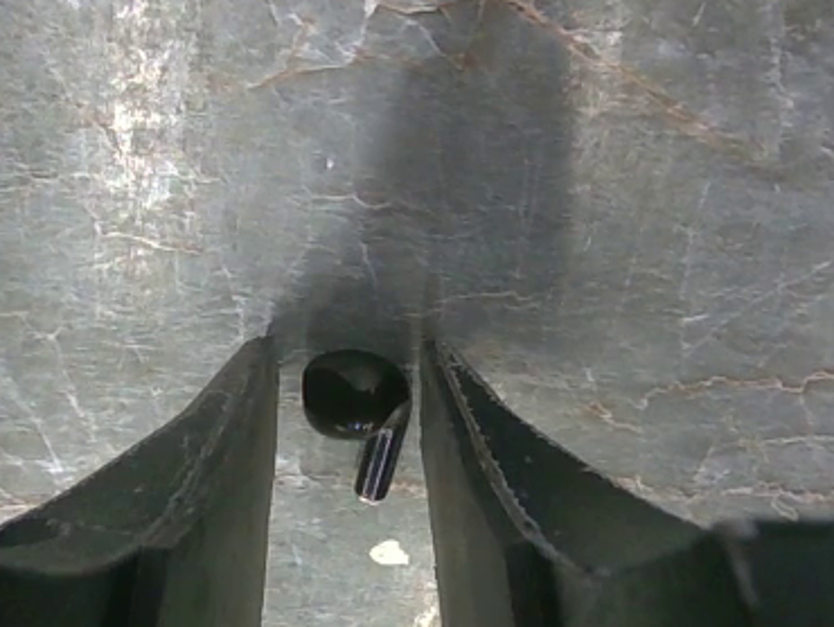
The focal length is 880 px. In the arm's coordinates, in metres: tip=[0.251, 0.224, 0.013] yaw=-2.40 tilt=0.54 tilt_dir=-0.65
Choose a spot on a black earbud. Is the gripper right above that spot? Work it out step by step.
Black earbud: pixel (352, 391)
Where the gripper would land: (350, 357)
Gap right in the image ≈ 0.000 m
Gap up in the image ≈ -0.006 m
Image right, in the arm's axes = (cos(yaw), sin(yaw)) = (cos(-2.40), sin(-2.40)) = (-0.737, -0.675)
Image up, in the arm's axes = (-sin(yaw), cos(yaw)) = (0.675, -0.737)
Move = gap right · image right + gap up · image up = 0.000 · (-0.737, -0.675) + (-0.006) · (0.675, -0.737) = (-0.004, 0.004) m
New position = tip + move = (0.251, 0.224) + (-0.004, 0.004) = (0.247, 0.228) m
Length of the move = √((-0.004)² + 0.004²) = 0.006 m
Lined up (within 0.02 m)? 0.006 < 0.02, so yes
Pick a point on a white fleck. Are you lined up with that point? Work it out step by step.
White fleck: pixel (388, 553)
Where the gripper would land: (350, 357)
Gap right in the image ≈ 0.008 m
Gap up in the image ≈ -0.044 m
Image right, in the arm's axes = (cos(yaw), sin(yaw)) = (cos(-2.40), sin(-2.40)) = (-0.737, -0.675)
Image up, in the arm's axes = (-sin(yaw), cos(yaw)) = (0.675, -0.737)
Move = gap right · image right + gap up · image up = 0.008 · (-0.737, -0.675) + (-0.044) · (0.675, -0.737) = (-0.036, 0.027) m
New position = tip + move = (0.251, 0.224) + (-0.036, 0.027) = (0.215, 0.251) m
Length of the move = √((-0.036)² + 0.027²) = 0.045 m
Lined up (within 0.02 m)? 0.045 ≥ 0.02, so no
